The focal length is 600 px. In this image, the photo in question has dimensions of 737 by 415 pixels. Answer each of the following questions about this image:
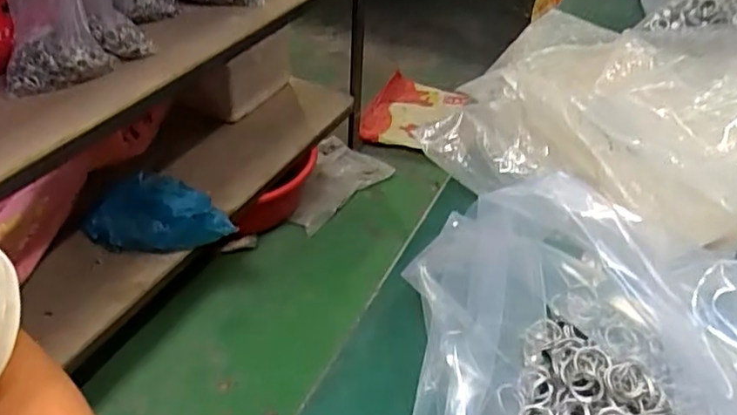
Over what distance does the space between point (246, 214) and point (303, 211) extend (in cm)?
22.3

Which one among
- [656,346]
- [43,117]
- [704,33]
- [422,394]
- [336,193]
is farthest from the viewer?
[336,193]

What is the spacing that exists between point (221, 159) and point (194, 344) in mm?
437

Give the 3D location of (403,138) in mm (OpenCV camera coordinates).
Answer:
(99, -202, 1743)

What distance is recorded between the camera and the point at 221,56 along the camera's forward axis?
3.455 feet

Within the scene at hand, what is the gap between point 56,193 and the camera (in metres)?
1.17

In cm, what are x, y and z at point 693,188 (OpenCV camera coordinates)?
(27.8, -1.7, 54.4)

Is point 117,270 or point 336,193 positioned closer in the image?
point 117,270

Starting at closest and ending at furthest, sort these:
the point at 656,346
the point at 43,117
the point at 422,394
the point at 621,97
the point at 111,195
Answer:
the point at 422,394 < the point at 656,346 < the point at 621,97 < the point at 43,117 < the point at 111,195

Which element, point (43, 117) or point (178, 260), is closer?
point (43, 117)

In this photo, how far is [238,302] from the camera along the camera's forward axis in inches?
51.16

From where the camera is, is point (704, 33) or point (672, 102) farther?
point (704, 33)

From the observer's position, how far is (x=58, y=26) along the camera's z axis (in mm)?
870

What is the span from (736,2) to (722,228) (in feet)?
1.37

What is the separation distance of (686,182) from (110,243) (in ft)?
3.27

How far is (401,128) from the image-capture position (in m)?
1.75

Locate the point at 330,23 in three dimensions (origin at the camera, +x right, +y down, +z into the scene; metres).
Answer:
(-0.136, -0.656, 2.088)

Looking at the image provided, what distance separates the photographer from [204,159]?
1.38 metres

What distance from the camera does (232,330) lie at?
1230 millimetres

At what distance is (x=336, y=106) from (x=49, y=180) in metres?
0.68

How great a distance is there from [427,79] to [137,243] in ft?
4.72

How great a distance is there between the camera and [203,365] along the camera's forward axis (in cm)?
116.6

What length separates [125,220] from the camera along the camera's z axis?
1105mm
